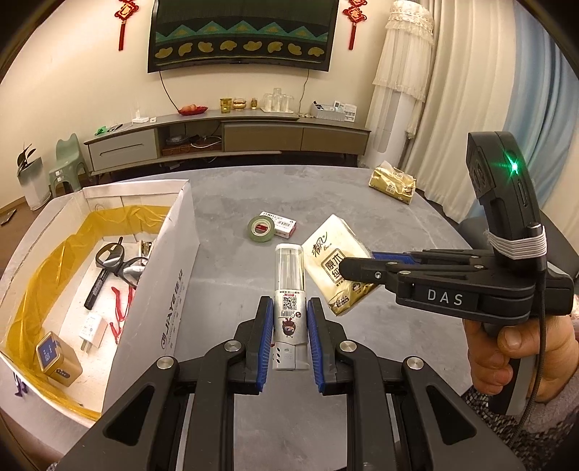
Pick the item nearer the photo's right edge: the green tape roll @ (262, 226) or the gold foil packet @ (389, 180)?
Answer:
The gold foil packet.
Of the two sideways gaps around the gold foil packet @ (389, 180), is the gap to the left border the larger one?
Answer:
Yes.
